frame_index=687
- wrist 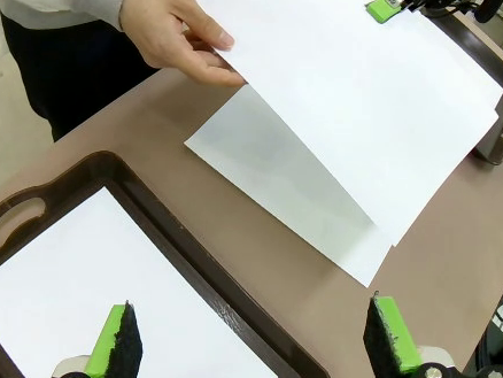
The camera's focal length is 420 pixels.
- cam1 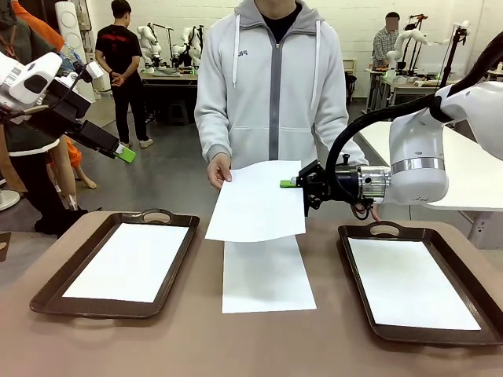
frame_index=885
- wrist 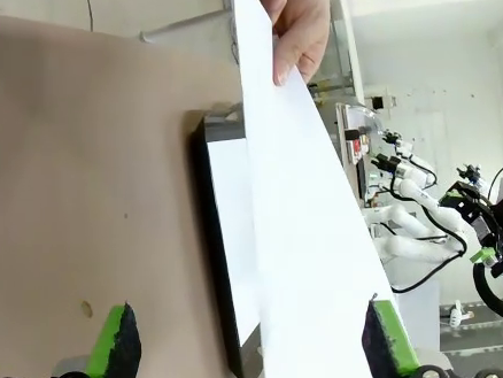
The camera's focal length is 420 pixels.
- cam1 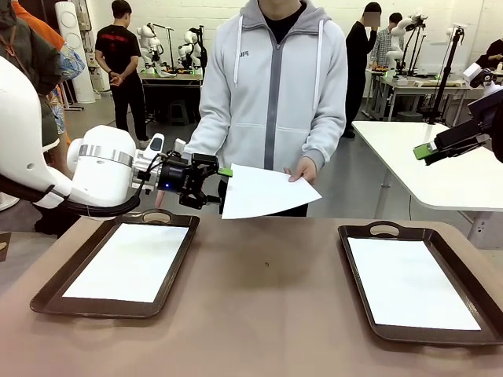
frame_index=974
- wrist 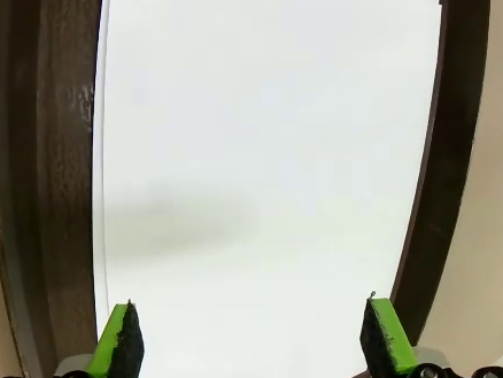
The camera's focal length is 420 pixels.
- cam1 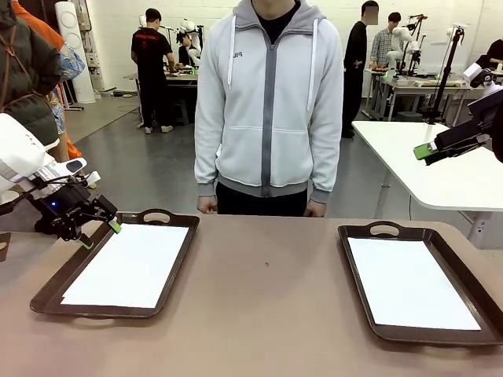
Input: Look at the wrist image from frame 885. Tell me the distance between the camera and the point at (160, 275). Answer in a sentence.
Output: That's 0.426 m.
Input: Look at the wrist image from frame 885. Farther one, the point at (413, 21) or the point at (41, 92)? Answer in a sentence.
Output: My answer is the point at (413, 21).
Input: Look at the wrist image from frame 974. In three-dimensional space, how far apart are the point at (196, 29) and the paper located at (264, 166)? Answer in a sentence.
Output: It's about 0.077 m.
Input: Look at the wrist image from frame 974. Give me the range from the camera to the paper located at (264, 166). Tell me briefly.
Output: Roughly 0.209 m.
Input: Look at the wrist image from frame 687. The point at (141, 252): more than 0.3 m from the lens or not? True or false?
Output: True
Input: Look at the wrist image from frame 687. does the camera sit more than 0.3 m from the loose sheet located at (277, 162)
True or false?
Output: True
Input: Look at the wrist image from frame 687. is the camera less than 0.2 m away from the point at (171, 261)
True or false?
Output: False
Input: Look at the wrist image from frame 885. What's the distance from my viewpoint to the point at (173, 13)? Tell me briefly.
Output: 2.247 m, roughly.
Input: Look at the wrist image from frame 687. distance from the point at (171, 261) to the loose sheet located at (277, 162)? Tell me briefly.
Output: Estimated: 0.191 m.
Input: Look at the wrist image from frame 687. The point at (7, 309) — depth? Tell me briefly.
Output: Looks like 0.391 m.
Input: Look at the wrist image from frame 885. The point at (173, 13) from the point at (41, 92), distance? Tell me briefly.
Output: Around 2.191 m, point to point.
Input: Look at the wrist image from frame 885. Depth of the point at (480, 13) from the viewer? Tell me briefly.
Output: 3.671 m or so.
